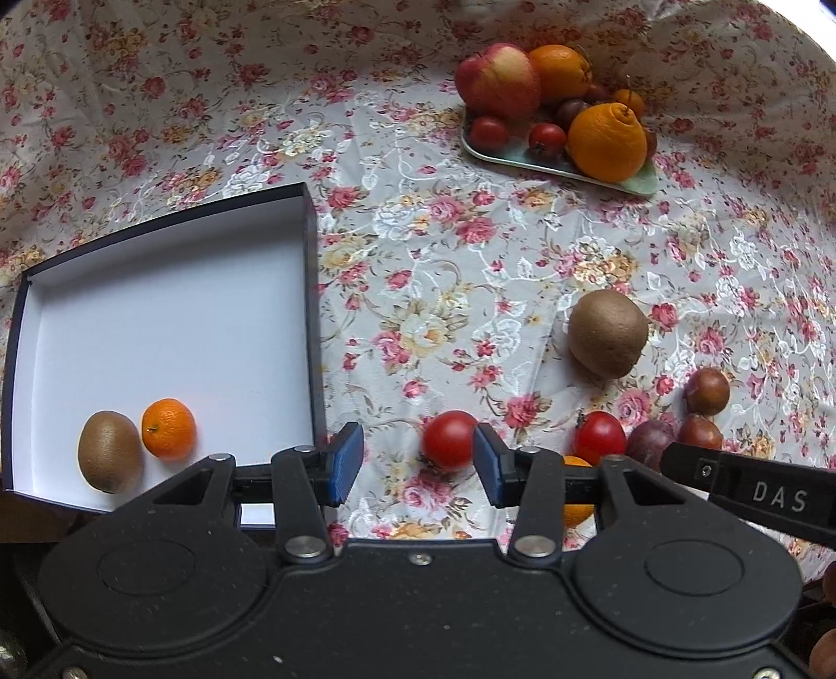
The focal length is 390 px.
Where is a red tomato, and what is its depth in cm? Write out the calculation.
Location: (448, 438)
Edge pixels: (442, 471), (453, 410)
Size in pixels = √((453 - 442)² + (471 - 410)²) = 62 px
Real size ≈ 3.5 cm
Depth = focal length · real size / size in pixels = 390 · 3.5 / 62 = 22.0 cm
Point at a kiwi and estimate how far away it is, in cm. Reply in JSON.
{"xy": [109, 458], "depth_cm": 18.4}
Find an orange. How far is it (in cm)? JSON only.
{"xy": [167, 428], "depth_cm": 20.1}
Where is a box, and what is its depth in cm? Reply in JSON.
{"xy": [312, 314], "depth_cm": 22.3}
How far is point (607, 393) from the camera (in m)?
0.237
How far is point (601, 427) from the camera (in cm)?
20.8
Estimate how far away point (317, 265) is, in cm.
25.5
